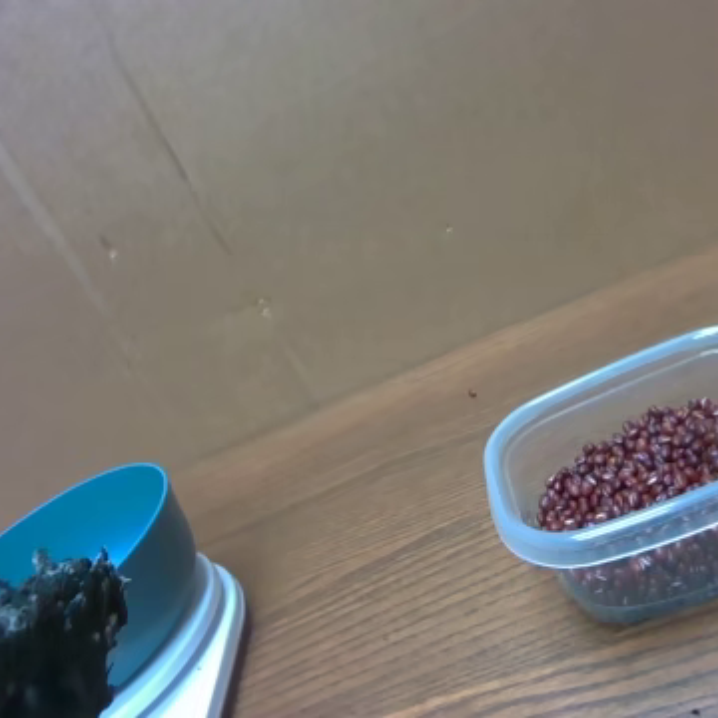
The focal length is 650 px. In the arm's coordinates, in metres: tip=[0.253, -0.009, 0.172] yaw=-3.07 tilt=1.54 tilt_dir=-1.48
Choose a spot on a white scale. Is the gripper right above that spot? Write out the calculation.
White scale: pixel (178, 687)
Where the gripper would land: below the picture
Error right in the picture ≈ -0.227 m
Error up in the picture ≈ 0.159 m
Picture right, in the arm's axes = (cos(yaw), sin(yaw)) = (cos(-3.07), sin(-3.07)) = (-0.997, -0.072)
Picture up, in the arm's axes = (-sin(yaw), cos(yaw)) = (0.072, -0.997)
Move = error right × picture right + error up × picture up = -0.227 × (-0.997, -0.072) + 0.159 × (0.072, -0.997) = (0.238, -0.142) m
New position = tip + move = (0.253, -0.009) + (0.238, -0.142) = (0.491, -0.151) m
Distance to move = √(0.238² + (-0.142)²) = 0.277 m
Lined up (within 0.02 m)? 0.277 ≥ 0.02, so no
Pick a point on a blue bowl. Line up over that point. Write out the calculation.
Blue bowl: pixel (120, 515)
Where the gripper would land: below the picture
Error right in the picture ≈ -0.286 m
Error up in the picture ≈ 0.268 m
Picture right, in the arm's axes = (cos(yaw), sin(yaw)) = (cos(-3.07), sin(-3.07)) = (-0.997, -0.072)
Picture up, in the arm's axes = (-sin(yaw), cos(yaw)) = (0.072, -0.997)
Move = error right × picture right + error up × picture up = -0.286 × (-0.997, -0.072) + 0.268 × (0.072, -0.997) = (0.304, -0.247) m
New position = tip + move = (0.253, -0.009) + (0.304, -0.247) = (0.557, -0.256) m
Distance to move = √(0.304² + (-0.247)²) = 0.392 m
Lined up to begin with (within 0.02 m)? 0.392 ≥ 0.02, so no
